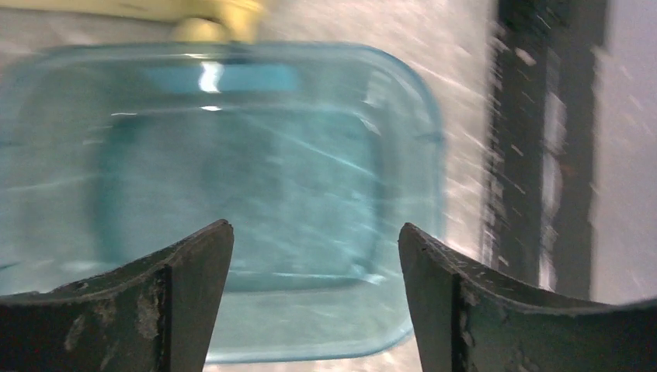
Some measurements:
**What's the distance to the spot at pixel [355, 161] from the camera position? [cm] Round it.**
about 35 centimetres

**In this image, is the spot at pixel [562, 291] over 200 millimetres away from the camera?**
yep

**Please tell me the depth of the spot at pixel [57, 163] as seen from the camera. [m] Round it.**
about 0.34 metres

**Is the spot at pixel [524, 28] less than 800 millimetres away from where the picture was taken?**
yep

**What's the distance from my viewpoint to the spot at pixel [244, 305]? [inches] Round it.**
about 14 inches

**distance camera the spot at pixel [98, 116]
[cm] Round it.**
about 34 centimetres

